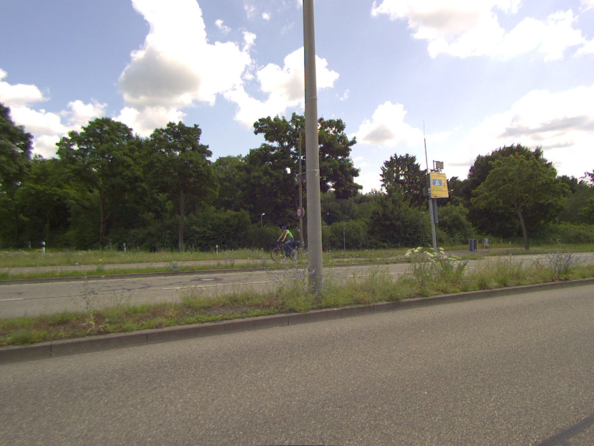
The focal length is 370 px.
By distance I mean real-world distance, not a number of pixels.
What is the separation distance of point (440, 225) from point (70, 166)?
39616 mm

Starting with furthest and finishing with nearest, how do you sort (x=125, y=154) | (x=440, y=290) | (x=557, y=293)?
(x=125, y=154), (x=557, y=293), (x=440, y=290)

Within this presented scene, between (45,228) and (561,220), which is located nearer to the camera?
(45,228)

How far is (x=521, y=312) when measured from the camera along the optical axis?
648cm

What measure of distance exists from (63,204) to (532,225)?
61875 millimetres

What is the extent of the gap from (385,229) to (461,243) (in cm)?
914

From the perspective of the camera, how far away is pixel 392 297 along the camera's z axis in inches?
264

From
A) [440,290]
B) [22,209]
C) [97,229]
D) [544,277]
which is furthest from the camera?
[22,209]

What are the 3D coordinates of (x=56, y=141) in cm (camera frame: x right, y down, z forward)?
(-2422, -788, 3723)

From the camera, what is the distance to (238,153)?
2108 inches

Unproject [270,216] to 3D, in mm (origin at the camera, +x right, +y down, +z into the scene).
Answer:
(-3333, -777, 46400)

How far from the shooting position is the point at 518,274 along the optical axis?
937 cm

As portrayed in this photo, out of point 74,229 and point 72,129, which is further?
point 74,229

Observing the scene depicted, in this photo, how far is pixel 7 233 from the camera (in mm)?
56274

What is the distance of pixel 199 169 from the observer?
3295 cm

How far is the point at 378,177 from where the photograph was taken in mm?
70743

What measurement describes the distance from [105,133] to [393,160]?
162 feet

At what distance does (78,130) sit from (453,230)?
135 feet

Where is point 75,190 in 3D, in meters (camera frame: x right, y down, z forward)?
(-26.85, -3.73, 44.71)

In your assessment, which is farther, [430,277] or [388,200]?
[388,200]

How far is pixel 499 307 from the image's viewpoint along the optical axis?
265 inches

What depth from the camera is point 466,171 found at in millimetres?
50134

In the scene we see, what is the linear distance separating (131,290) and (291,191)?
22.7 meters
